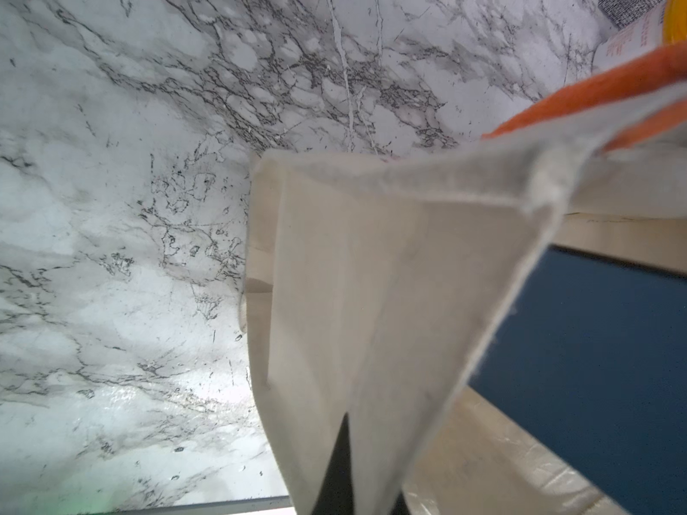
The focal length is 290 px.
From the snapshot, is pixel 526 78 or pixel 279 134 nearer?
pixel 279 134

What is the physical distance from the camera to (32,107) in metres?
0.208

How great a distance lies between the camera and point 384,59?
30.7cm

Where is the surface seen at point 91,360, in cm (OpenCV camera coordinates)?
(-18.8, 7.2, 22.2)

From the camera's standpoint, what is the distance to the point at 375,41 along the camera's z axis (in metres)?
0.303

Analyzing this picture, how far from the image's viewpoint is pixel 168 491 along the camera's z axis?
0.242 metres

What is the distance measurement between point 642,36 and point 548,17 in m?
0.128

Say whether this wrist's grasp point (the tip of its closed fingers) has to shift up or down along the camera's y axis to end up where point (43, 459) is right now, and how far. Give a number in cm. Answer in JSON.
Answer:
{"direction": "down", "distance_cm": 8.3}

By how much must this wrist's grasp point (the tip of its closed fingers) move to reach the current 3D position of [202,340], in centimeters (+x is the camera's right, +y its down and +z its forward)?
(-12.3, 1.4, 15.5)

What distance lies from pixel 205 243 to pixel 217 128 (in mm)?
92

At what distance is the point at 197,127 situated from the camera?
0.245 m

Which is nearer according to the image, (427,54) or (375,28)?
(375,28)

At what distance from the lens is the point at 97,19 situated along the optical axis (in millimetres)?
219

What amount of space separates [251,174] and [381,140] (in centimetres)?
14.0

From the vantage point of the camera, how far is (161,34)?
234 millimetres

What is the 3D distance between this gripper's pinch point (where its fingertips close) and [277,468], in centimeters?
23.7

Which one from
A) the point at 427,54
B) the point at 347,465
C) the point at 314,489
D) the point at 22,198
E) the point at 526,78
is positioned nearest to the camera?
the point at 347,465

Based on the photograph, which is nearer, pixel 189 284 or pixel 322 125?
pixel 189 284

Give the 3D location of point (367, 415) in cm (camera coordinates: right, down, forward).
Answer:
(0.7, 4.2, 8.0)

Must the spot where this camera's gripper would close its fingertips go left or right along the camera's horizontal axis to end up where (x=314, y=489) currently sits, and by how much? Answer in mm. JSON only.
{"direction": "left", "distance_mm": 19}

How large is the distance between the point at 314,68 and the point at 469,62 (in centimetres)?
20.2

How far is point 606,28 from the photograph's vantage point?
456mm

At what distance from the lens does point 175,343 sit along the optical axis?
242 millimetres

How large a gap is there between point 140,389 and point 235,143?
0.203m

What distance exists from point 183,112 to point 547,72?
47.4 cm

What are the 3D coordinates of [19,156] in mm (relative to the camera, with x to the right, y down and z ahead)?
(-218, -64, 206)

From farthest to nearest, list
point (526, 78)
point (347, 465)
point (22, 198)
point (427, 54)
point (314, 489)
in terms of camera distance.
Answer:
point (526, 78), point (427, 54), point (22, 198), point (314, 489), point (347, 465)
